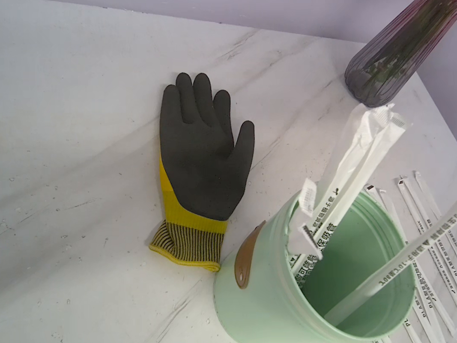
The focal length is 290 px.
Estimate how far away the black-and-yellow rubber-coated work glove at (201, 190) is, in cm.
35.6
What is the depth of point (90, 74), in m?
0.346
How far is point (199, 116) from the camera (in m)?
0.360
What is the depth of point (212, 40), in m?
0.453
